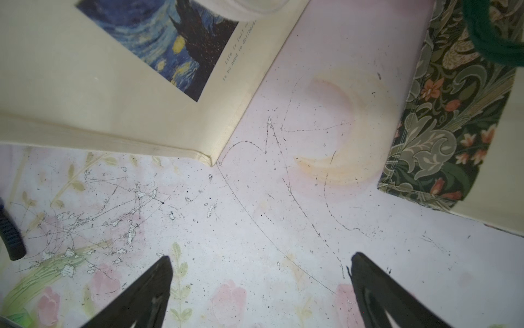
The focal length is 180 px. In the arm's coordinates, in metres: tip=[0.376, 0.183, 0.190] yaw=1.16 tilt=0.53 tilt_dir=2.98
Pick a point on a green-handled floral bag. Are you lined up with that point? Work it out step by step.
Green-handled floral bag: at (453, 113)
Where the gripper would land: (277, 204)
Error right in the image ≈ 0.179 m
Error up in the image ≈ 0.100 m
Image right, in the arm's axes = (cos(yaw), sin(yaw)) = (cos(1.16), sin(1.16)) = (0.399, 0.917)
Image up, in the arm's axes = (-sin(yaw), cos(yaw)) = (-0.917, 0.399)
Move = error right × image right + error up × image up = 0.179 × (0.399, 0.917) + 0.100 × (-0.917, 0.399) = (-0.020, 0.204) m
Target = tip + move = (0.376, 0.183) + (-0.020, 0.204) = (0.356, 0.387) m
Length of the move = √((-0.020)² + 0.204²) = 0.205 m
Lined up (within 0.02 m)? 0.205 ≥ 0.02, so no
